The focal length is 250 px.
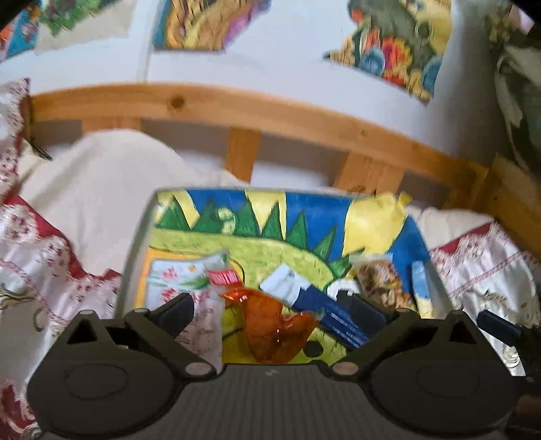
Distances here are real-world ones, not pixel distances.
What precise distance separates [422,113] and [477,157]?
8.42 inches

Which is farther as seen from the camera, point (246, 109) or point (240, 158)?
point (240, 158)

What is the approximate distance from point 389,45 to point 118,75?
48.2 cm

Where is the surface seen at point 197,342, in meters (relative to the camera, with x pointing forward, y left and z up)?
(0.192, 0.063, -0.090)

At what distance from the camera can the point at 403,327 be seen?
0.259ft

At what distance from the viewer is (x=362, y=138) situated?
35.3 cm

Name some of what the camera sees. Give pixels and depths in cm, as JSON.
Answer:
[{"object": "orange wrapper", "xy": [271, 325], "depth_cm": 18.7}, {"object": "cream pillow", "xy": [101, 190], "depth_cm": 26.7}, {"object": "blue-and-white bar", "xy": [318, 305], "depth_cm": 24.3}, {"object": "painted board", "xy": [304, 217], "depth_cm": 33.3}, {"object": "white floral packet", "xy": [179, 281], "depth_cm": 24.6}, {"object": "nut bar", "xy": [382, 281], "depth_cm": 24.6}]

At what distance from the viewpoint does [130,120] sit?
12.17 inches

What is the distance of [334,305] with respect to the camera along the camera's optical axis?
24.6cm

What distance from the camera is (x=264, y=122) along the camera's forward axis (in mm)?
335

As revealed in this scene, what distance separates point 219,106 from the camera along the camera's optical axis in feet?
1.03

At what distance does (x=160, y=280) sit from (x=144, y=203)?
11.3 cm

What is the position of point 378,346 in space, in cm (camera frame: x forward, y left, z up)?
(6.8, -3.3, -3.5)

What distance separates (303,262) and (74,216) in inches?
11.56

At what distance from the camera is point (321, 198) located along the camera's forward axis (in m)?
0.34

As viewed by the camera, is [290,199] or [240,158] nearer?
[290,199]

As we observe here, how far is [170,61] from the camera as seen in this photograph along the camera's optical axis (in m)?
0.32

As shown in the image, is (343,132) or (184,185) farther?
(343,132)
